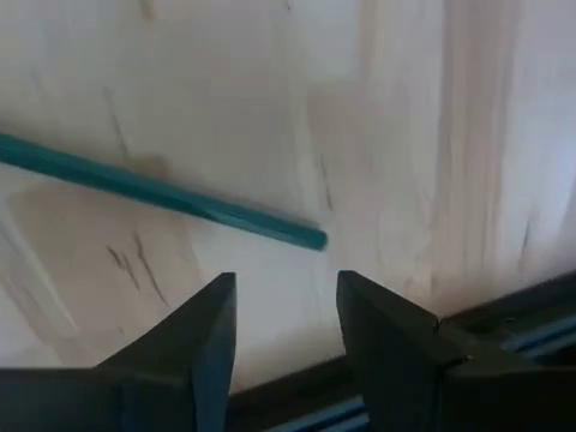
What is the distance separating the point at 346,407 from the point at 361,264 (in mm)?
61

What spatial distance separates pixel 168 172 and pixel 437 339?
0.264ft

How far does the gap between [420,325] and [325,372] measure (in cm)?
10.5

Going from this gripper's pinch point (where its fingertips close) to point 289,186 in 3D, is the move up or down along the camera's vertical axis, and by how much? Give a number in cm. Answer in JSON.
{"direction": "up", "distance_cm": 2.8}

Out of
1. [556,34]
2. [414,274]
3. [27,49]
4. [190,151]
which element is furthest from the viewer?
[414,274]

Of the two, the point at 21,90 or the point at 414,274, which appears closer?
the point at 21,90

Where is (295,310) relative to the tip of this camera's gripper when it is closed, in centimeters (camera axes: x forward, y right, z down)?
(4.1, 0.3, 1.7)

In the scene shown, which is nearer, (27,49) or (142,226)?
(27,49)

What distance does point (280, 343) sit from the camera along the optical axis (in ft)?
0.515

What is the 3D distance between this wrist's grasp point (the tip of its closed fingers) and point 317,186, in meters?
0.036

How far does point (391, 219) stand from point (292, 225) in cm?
3.9

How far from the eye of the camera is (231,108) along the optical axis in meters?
0.108

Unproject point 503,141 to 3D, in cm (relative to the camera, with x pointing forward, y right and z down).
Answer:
(14.6, 7.6, -2.7)

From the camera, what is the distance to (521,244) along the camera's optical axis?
17.6 cm

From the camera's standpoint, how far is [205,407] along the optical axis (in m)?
0.065

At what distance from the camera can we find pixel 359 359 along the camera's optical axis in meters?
0.092

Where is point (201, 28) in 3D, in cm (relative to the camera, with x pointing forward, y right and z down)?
(9.7, -2.2, -4.7)

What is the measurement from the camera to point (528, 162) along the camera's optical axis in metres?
0.155

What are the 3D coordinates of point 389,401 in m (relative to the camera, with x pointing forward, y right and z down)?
(0.078, 0.020, 0.036)

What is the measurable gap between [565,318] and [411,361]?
0.157 meters

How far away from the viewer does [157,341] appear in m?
0.064

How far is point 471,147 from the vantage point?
0.142 meters

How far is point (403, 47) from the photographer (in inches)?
4.62

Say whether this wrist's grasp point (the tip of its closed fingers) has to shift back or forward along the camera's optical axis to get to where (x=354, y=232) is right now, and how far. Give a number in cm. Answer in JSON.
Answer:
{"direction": "forward", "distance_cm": 3.3}

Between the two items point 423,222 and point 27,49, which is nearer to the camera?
point 27,49

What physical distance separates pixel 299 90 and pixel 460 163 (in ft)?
0.222

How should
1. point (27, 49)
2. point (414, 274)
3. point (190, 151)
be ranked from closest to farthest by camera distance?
1. point (27, 49)
2. point (190, 151)
3. point (414, 274)
